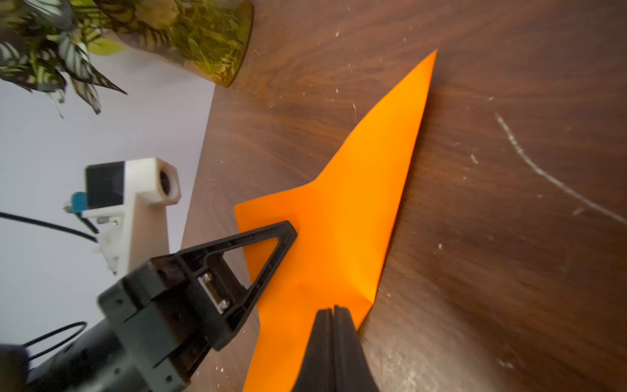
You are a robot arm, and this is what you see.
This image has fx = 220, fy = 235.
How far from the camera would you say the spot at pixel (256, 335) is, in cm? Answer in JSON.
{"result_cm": 22}

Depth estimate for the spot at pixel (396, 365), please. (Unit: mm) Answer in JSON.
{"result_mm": 118}

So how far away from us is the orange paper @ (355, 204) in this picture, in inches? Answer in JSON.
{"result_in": 6}

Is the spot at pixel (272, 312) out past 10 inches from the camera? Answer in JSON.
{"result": false}

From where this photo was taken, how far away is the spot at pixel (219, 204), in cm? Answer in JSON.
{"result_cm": 36}

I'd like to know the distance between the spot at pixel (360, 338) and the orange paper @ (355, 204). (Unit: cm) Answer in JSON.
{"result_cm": 8}

